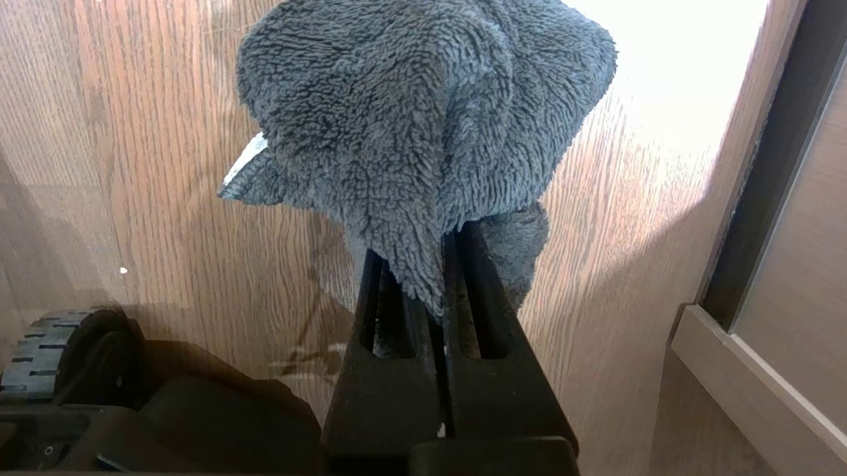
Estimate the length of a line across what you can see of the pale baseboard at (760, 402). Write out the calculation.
Real size ≈ 7.6 cm
Opposite edges: (738, 428), (783, 379)
Size in pixels = √((783 - 738)² + (428 - 379)²) = 67 px
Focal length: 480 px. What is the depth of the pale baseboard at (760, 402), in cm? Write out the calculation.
Depth = focal length × real size / size in pixels = 480 × 7.6 / 67 = 54.4 cm
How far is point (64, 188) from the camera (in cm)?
48.8
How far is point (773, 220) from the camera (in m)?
0.51
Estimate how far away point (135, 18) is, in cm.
41.6
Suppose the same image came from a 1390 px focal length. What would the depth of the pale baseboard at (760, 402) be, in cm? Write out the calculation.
Depth = focal length × real size / size in pixels = 1390 × 7.6 / 67 = 157.7 cm
